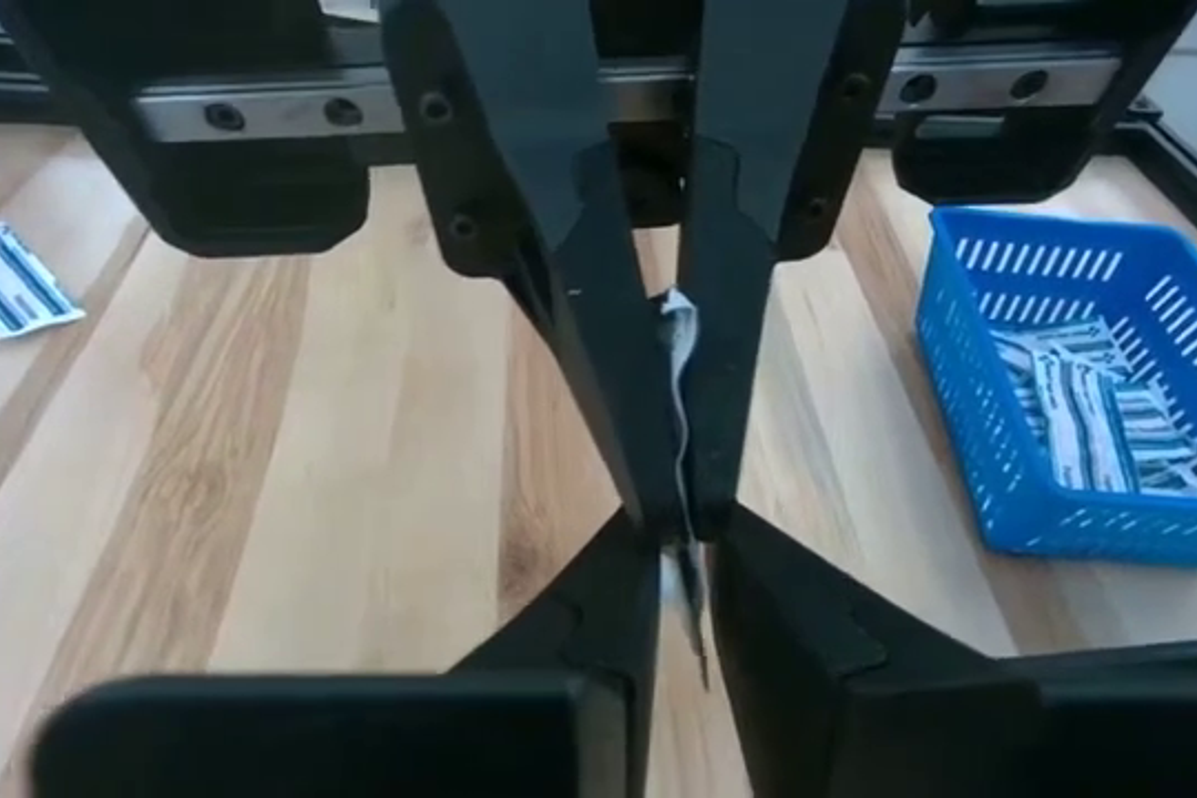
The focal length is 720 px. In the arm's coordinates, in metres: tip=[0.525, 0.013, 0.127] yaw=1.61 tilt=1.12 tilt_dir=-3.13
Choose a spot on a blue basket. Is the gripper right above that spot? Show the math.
Blue basket: at (1025, 269)
Spot straight below the gripper: (682, 524)
Offset right in the image ≈ 0.181 m
Offset up in the image ≈ 0.204 m
Image right, in the arm's axes = (cos(yaw), sin(yaw)) = (cos(1.61), sin(1.61)) = (-0.039, 0.999)
Image up, in the arm's axes = (-sin(yaw), cos(yaw)) = (-0.999, -0.039)
Move = offset right × image right + offset up × image up = 0.181 × (-0.039, 0.999) + 0.204 × (-0.999, -0.039) = (-0.211, 0.173) m
New position = tip + move = (0.525, 0.013) + (-0.211, 0.173) = (0.314, 0.186) m
Length of the move = √((-0.211)² + 0.173²) = 0.273 m
Lined up (within 0.02 m)? 0.273 ≥ 0.02, so no
